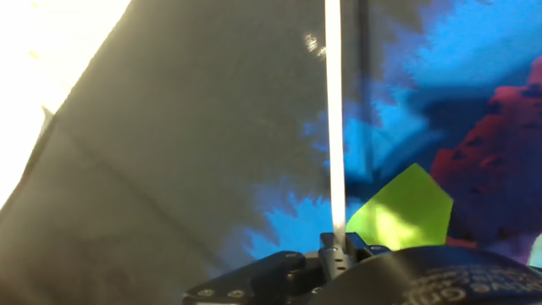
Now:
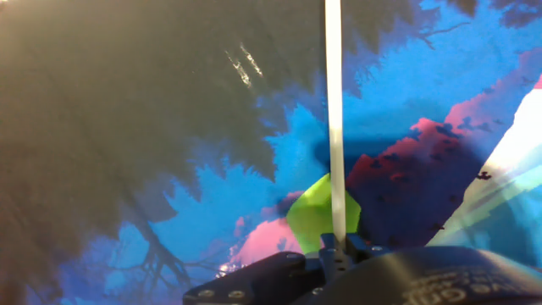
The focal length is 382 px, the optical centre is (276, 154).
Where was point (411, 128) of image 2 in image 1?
[489, 102]
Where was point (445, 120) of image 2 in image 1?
[529, 81]
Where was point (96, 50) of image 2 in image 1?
[141, 128]
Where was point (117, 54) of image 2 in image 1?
[160, 126]
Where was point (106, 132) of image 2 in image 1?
[173, 201]
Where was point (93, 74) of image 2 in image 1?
[146, 152]
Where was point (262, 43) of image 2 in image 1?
[291, 68]
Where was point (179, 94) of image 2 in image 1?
[226, 145]
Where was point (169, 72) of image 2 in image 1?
[211, 127]
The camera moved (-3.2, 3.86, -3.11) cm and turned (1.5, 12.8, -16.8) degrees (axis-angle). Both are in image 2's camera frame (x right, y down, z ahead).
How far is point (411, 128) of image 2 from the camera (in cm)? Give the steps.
In image 1: (489, 102)
Lens distortion: small
Corrected for the turn = (489, 102) rotated by (-1.5, -12.8, 16.8) degrees = (393, 162)
Parallax in y = 162 - 128 = 34 px
Pixels from centre = 162 - 154 = 8 px
Depth = (focal length * move down - pixels from centre * move ahead) / parallax = (382 * 3.86 - 8 * (-3.11)) / 34 = (1474.52 - (-24.88)) / 34 = 1499.4 / 34 = 44.1 cm
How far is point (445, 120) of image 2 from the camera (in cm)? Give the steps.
In image 1: (529, 81)
Lens distortion: small
Corrected for the turn = (529, 81) rotated by (-1.5, -12.8, 16.8) degrees = (428, 155)
Parallax in y = 155 - 120 = 35 px
Pixels from centre = 155 - 154 = 1 px
Depth = (focal length * move down - pixels from centre * move ahead) / parallax = (382 * 3.86 - 1 * (-3.11)) / 35 = (1474.52 - (-3.11)) / 35 = 1477.63 / 35 = 42.2 cm
